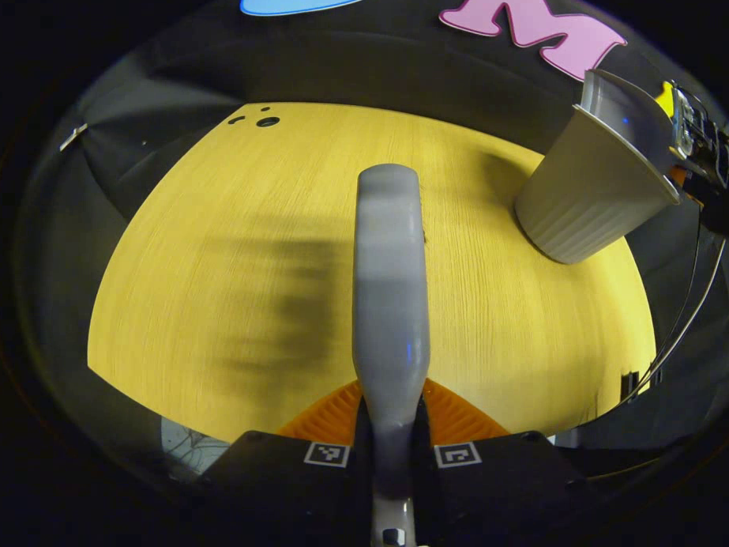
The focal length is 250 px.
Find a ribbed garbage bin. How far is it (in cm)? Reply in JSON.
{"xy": [588, 203], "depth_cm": 25.8}
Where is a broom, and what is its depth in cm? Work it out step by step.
Position in the image: (388, 278)
Opposite edges: (353, 355), (430, 355)
Size in pixels = 430 − 353 = 77 px
True size ≈ 3.2 cm
Distance from the camera = focal length × true size / size in pixels = 250 × 3.2 / 77 = 10.4 cm
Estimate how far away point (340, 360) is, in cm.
24.0
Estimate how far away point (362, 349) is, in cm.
9.7
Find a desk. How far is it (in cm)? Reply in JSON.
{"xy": [220, 215], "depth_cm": 29.0}
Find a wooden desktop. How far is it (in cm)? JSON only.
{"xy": [244, 239], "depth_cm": 28.1}
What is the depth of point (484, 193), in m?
0.413
